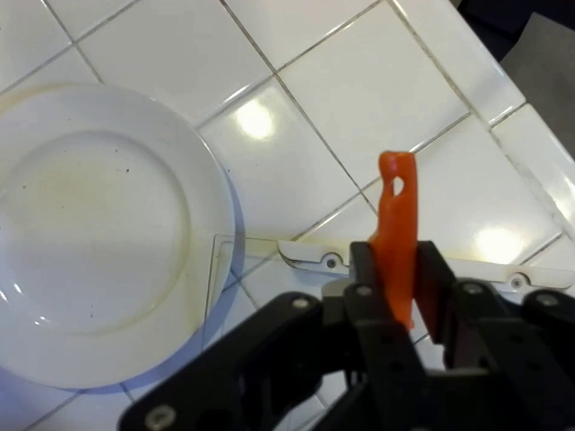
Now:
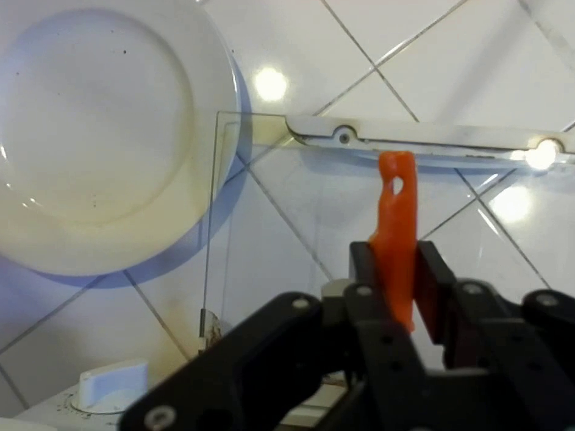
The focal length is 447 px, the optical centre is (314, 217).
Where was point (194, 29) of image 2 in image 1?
[194, 155]
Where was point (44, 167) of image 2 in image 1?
[44, 277]
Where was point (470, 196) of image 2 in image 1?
hidden
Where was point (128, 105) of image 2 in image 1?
[129, 221]
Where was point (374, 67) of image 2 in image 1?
[359, 190]
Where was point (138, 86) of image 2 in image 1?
[139, 203]
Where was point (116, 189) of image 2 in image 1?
[113, 301]
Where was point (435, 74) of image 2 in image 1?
hidden
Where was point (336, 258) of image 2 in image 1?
hidden
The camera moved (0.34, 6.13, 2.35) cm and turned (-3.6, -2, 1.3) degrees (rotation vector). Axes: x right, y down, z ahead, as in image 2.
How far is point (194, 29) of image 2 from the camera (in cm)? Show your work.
In image 1: (194, 155)
Lens distortion: small
Without the rotation = (194, 155) rotated by (3.6, 2, -1.3) degrees = (208, 129)
Parallax in y = 129 - 29 = 100 px
Pixels from centre = 129 - 217 = -88 px
Depth = (focal length * move down - pixels from centre * move ahead) / parallax = (447 * 6.13 - (-88) * 2.35) / 100 = (2740.11 - (-206.8)) / 100 = 2946.91 / 100 = 29.5 cm
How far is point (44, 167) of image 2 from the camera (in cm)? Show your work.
In image 1: (44, 277)
Lens distortion: small
Without the rotation = (44, 277) rotated by (3.6, 2, -1.3) degrees = (68, 253)
Parallax in y = 253 - 167 = 86 px
Pixels from centre = 253 - 217 = 36 px
Depth = (focal length * move down - pixels from centre * move ahead) / parallax = (447 * 6.13 - 36 * 2.35) / 86 = (2740.11 - 84.6) / 86 = 2655.51 / 86 = 30.9 cm
